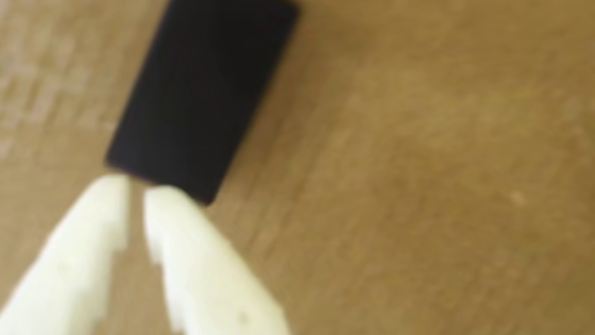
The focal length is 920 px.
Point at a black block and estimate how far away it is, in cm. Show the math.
Location: (225, 29)
Edges: (147, 59), (256, 106)
Size in pixels = sqrt((256 - 147)**2 + (106 - 59)**2) = 119 px
Actual size ~ 2.0 cm
Distance from the camera = focal length * actual size / size in pixels = 920 * 2.0 / 119 = 15.5 cm
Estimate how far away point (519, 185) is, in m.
0.179
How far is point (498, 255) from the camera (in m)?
0.183
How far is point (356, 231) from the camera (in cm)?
18.1
